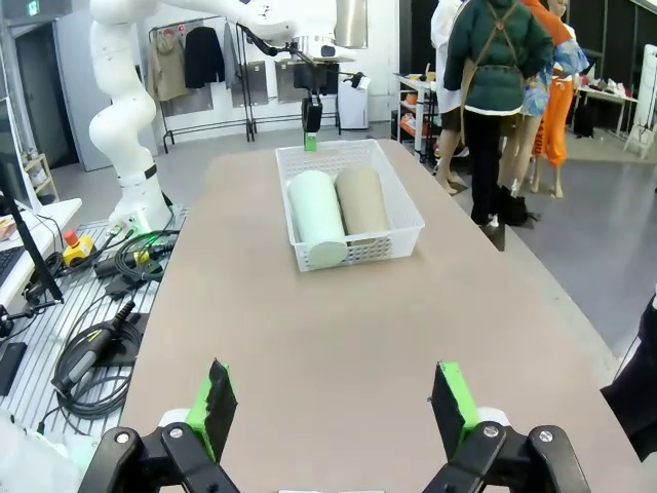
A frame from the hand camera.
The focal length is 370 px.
**how far is it point (170,47) to point (570,190)
(a) 2.07 m
(b) 4.09 m
(c) 8.09 m
(d) 16.00 m**
b

**Determine whether point (195,184) is positioned at a distance of less than 6.8 m from the camera.
(a) Yes
(b) No**
a

**Any idea how far point (532,241) is from point (641,160)?
(a) 3.39 m
(b) 0.92 m
(c) 1.77 m
(d) 6.51 m**
a

